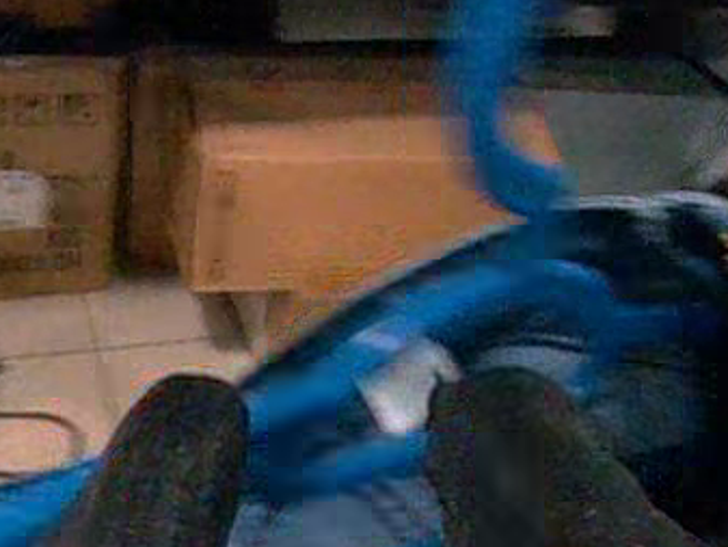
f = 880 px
[INFO] the point at [98, 150] distance to camera (inches): 43.6
[INFO] the point at [35, 182] distance to camera (inches): 43.3
[INFO] the point at [135, 176] distance to camera (inches): 46.0
